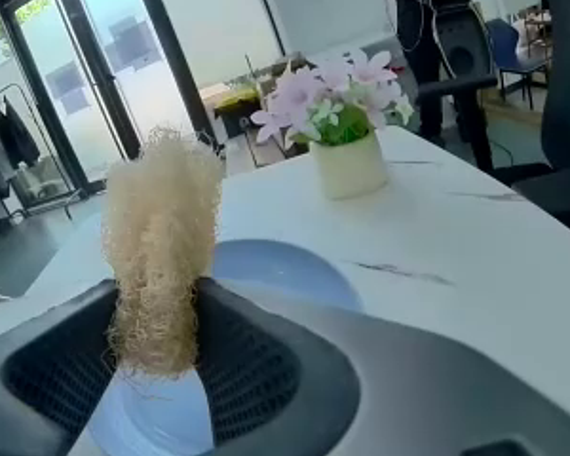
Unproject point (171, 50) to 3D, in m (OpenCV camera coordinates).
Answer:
(-0.917, -1.581, 2.108)

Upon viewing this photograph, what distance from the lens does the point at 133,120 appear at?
2.41 meters

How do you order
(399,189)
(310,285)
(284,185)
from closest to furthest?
(310,285) → (399,189) → (284,185)

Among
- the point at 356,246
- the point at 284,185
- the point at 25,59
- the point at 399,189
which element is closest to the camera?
the point at 356,246

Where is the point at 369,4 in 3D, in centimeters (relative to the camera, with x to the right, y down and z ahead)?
(85.8, -170.9, 204.5)

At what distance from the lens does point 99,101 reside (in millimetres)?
2197

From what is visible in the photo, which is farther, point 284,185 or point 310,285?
point 284,185

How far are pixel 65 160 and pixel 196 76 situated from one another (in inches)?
68.49

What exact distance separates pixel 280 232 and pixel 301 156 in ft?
0.75

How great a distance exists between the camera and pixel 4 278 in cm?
164.3

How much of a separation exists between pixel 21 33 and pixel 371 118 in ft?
11.19

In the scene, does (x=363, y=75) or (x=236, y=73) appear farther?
(x=236, y=73)

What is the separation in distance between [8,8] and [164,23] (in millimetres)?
1816

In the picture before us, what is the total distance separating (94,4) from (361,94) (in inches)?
113.97

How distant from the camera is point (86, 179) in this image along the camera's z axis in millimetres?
2637

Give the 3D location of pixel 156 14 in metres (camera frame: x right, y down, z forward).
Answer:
(-1.001, -1.879, 1.897)

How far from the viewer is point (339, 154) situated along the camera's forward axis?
1.313ft

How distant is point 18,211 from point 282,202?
3.71m

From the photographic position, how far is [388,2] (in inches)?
79.01

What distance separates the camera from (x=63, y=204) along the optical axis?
8.556ft

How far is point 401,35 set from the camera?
1.57m

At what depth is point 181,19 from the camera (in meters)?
2.03

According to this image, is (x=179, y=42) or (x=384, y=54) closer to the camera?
(x=384, y=54)
